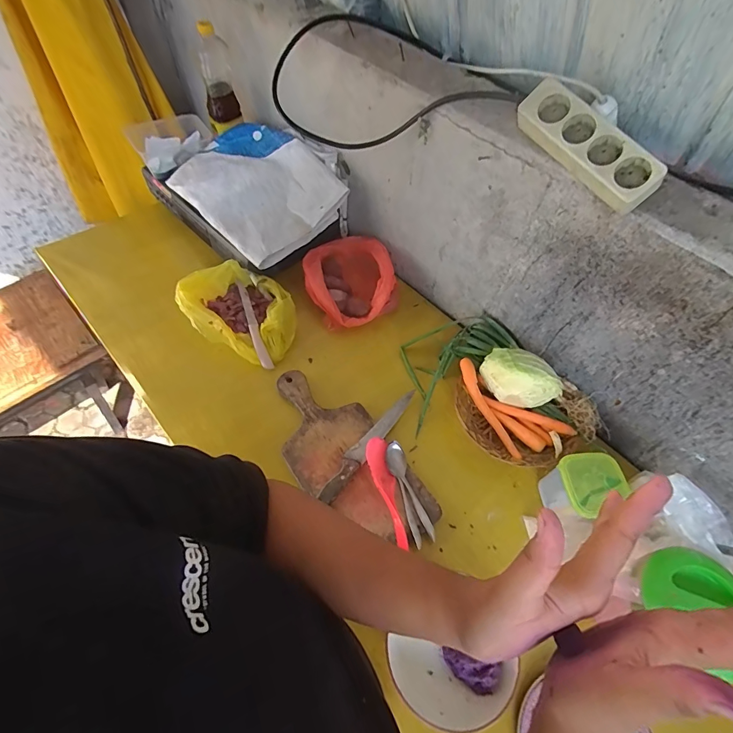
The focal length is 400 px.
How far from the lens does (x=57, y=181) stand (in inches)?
46.50

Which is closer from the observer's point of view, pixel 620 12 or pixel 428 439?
pixel 620 12

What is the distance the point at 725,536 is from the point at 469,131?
70.7 centimetres

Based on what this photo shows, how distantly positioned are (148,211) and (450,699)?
1.233 m

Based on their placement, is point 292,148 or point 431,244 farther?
point 292,148

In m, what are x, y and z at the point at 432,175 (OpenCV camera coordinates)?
(0.120, -0.346, 0.725)

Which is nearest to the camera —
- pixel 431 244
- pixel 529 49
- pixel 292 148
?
pixel 529 49

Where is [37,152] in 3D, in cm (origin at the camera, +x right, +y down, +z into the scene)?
(-91.5, -59.4, 111.2)

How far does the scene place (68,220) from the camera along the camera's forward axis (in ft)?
4.226

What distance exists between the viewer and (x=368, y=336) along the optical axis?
851 mm

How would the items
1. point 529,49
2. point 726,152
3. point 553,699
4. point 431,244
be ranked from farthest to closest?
point 431,244 > point 529,49 > point 726,152 > point 553,699

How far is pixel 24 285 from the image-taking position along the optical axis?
1.178 meters

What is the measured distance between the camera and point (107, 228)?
1047 mm

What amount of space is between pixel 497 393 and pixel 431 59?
57.0cm

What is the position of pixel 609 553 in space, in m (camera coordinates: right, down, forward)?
(0.138, 0.106, 0.224)

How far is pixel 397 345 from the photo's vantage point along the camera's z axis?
0.841 m

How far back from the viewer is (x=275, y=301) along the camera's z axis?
81.7 cm

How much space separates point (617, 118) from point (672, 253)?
203 millimetres

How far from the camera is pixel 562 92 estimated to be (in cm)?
52.7

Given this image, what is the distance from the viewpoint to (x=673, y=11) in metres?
0.413

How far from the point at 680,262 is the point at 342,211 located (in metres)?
0.693

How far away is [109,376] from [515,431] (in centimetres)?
166.1

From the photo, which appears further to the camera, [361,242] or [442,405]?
[361,242]
